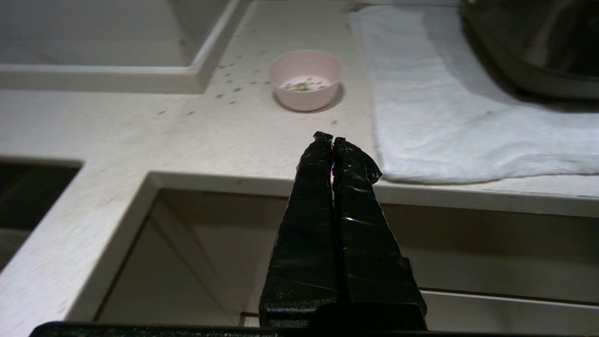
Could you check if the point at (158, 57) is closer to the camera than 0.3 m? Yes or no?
No.
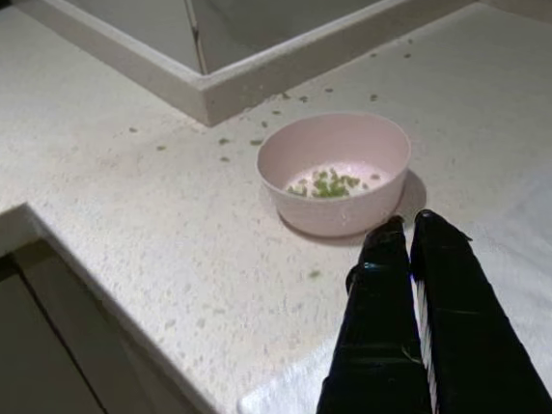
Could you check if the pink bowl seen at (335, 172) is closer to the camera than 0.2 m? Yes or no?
No.
